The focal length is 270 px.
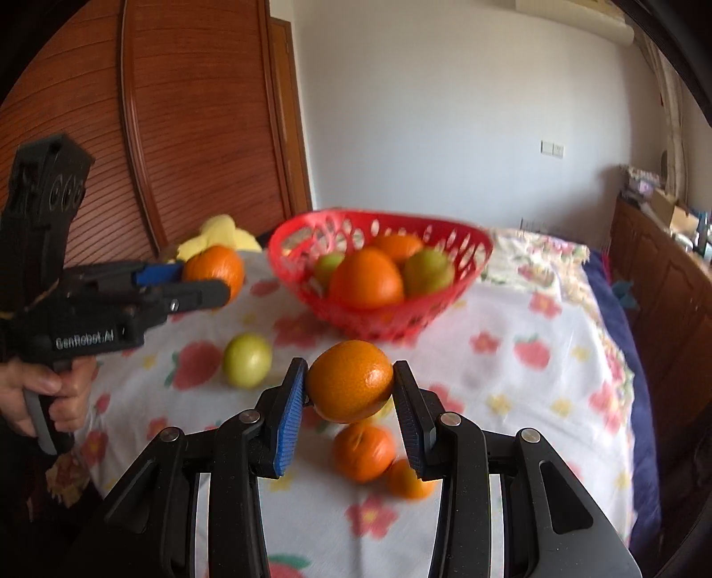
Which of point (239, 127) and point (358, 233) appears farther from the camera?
point (239, 127)

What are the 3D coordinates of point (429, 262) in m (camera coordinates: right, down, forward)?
(0.081, -0.033, 0.268)

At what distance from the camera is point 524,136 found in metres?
1.331

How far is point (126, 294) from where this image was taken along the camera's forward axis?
10.5cm

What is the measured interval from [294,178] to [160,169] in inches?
60.08

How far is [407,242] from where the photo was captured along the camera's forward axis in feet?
1.059

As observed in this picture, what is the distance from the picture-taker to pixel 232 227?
2.444ft

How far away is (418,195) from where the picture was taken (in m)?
1.984

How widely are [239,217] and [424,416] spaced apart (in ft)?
3.817

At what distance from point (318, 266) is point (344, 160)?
2.069 m

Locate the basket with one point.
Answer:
[467, 267]

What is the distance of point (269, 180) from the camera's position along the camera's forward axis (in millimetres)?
1174

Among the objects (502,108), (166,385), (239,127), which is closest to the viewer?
(166,385)

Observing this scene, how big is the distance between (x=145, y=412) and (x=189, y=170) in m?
0.884

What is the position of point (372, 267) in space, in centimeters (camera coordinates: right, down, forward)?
(2.2, -2.6, 26.0)

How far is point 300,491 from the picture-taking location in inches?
6.52

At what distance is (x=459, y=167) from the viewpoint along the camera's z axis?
1.709 meters

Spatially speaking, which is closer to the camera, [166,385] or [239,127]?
[166,385]
